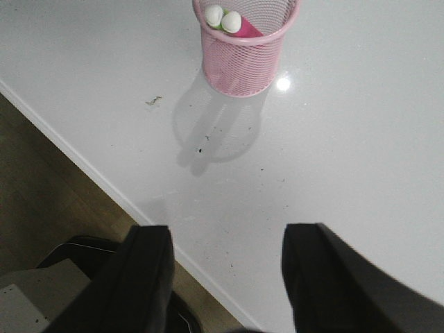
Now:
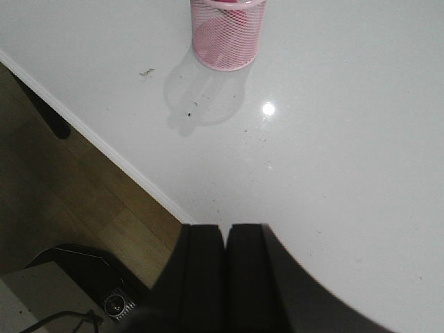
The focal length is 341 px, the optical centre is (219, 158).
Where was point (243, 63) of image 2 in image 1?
[259, 89]
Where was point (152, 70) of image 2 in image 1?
[160, 98]
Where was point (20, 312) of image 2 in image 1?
[36, 321]
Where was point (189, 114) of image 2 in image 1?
[200, 150]
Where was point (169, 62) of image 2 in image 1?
[178, 87]
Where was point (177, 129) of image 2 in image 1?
[187, 168]
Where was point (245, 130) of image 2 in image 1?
[262, 168]
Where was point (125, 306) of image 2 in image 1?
hidden
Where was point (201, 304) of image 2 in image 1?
on the gripper
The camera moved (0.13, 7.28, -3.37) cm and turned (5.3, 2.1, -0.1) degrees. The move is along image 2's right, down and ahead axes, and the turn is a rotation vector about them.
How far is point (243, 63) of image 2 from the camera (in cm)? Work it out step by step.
Match in image 1: (259, 89)
Lens distortion: small
Corrected for the turn = (259, 89) rotated by (-5.3, -2.1, 0.1) degrees = (246, 122)
Disparity in y = 122 - 63 = 59 px
Pixels from centre = 122 - 158 = -36 px
Depth = (focal length * move down - pixels from centre * move ahead) / disparity = (341 * 7.28 - (-36) * (-3.37)) / 59 = (2482.48 - 121.32) / 59 = 2361.16 / 59 = 40.0 cm
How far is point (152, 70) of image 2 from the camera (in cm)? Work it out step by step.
Match in image 1: (160, 98)
Lens distortion: small
Corrected for the turn = (160, 98) rotated by (-5.3, -2.1, 0.1) degrees = (148, 130)
Disparity in y = 130 - 70 = 60 px
Pixels from centre = 130 - 158 = -28 px
Depth = (focal length * move down - pixels from centre * move ahead) / disparity = (341 * 7.28 - (-28) * (-3.37)) / 60 = (2482.48 - 94.36) / 60 = 2388.12 / 60 = 39.8 cm
